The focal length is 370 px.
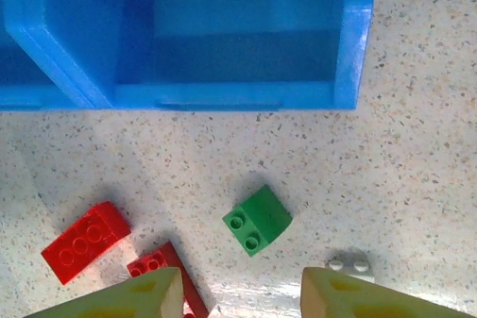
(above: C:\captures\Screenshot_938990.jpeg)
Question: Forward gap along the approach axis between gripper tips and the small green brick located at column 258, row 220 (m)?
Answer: 0.125 meters or so.

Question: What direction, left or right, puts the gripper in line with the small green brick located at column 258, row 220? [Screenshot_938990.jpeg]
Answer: Right, no doubt.

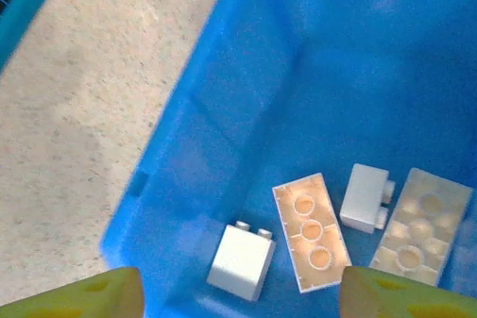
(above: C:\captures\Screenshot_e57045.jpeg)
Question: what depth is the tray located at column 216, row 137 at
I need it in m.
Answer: Estimated at 0.202 meters.

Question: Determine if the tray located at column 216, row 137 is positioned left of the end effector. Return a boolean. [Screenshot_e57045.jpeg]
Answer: true

